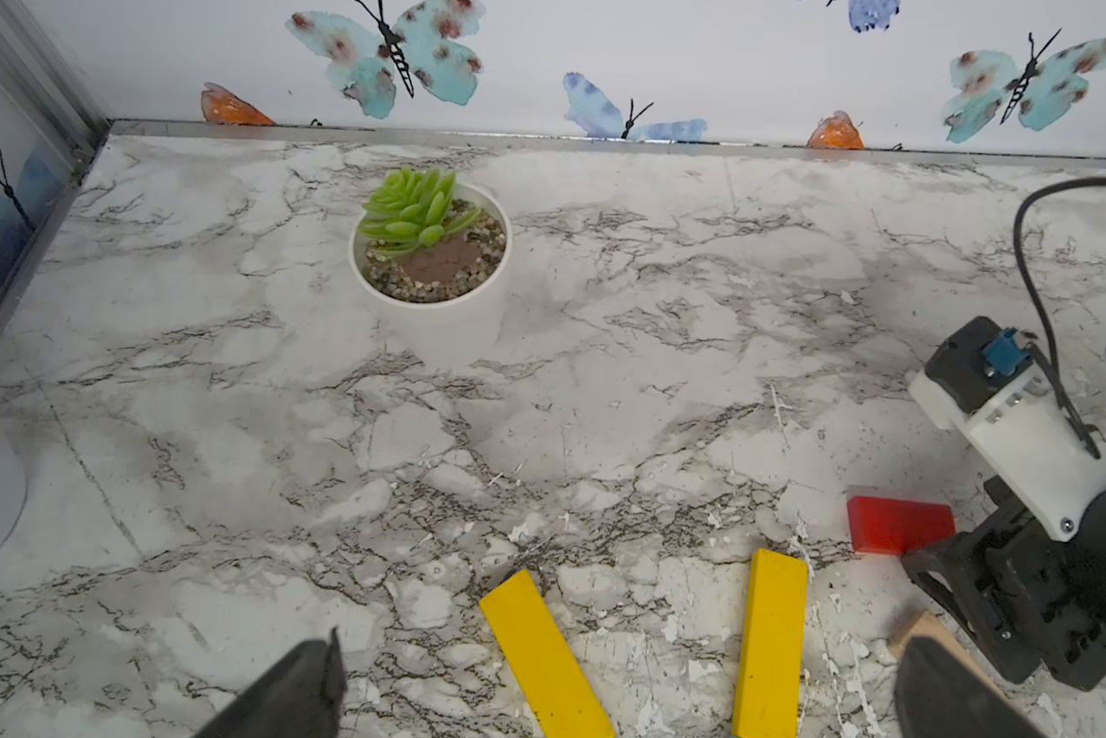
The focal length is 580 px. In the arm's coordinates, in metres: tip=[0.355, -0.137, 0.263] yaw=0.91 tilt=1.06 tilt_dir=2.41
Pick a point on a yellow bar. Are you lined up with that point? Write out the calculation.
Yellow bar: at (560, 695)
Spot straight below the gripper: (548, 716)
Gap right in the image ≈ 0.006 m
Gap up in the image ≈ 0.009 m
Image right, in the arm's axes = (cos(yaw), sin(yaw)) = (cos(0.91), sin(0.91)) = (0.614, 0.790)
Image up, in the arm's axes = (-sin(yaw), cos(yaw)) = (-0.790, 0.614)
Move = gap right × image right + gap up × image up = 0.006 × (0.614, 0.790) + 0.009 × (-0.790, 0.614) = (-0.003, 0.010) m
Goal = tip + move = (0.355, -0.137) + (-0.003, 0.010) = (0.352, -0.127) m
Distance to move = √((-0.003)² + 0.010²) = 0.010 m
Lined up (within 0.02 m)? 0.010 < 0.02, so yes
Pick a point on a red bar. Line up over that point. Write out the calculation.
Red bar: at (895, 525)
Spot straight below the gripper: (548, 716)
Gap right in the image ≈ 0.209 m
Gap up in the image ≈ 0.095 m
Image right, in the arm's axes = (cos(yaw), sin(yaw)) = (cos(0.91), sin(0.91)) = (0.614, 0.790)
Image up, in the arm's axes = (-sin(yaw), cos(yaw)) = (-0.790, 0.614)
Move = gap right × image right + gap up × image up = 0.209 × (0.614, 0.790) + 0.095 × (-0.790, 0.614) = (0.053, 0.223) m
Goal = tip + move = (0.355, -0.137) + (0.053, 0.223) = (0.408, 0.086) m
Distance to move = √(0.053² + 0.223²) = 0.229 m
Lined up already (within 0.02 m)? 0.229 ≥ 0.02, so no
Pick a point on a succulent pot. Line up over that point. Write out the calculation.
Succulent pot: at (451, 330)
Spot straight below the gripper: (548, 716)
Gap right in the image ≈ -0.070 m
Gap up in the image ≈ 0.183 m
Image right, in the arm's axes = (cos(yaw), sin(yaw)) = (cos(0.91), sin(0.91)) = (0.614, 0.790)
Image up, in the arm's axes = (-sin(yaw), cos(yaw)) = (-0.790, 0.614)
Move = gap right × image right + gap up × image up = -0.070 × (0.614, 0.790) + 0.183 × (-0.790, 0.614) = (-0.188, 0.057) m
Goal = tip + move = (0.355, -0.137) + (-0.188, 0.057) = (0.167, -0.080) m
Distance to move = √((-0.188)² + 0.057²) = 0.196 m
Lined up already (within 0.02 m)? 0.196 ≥ 0.02, so no
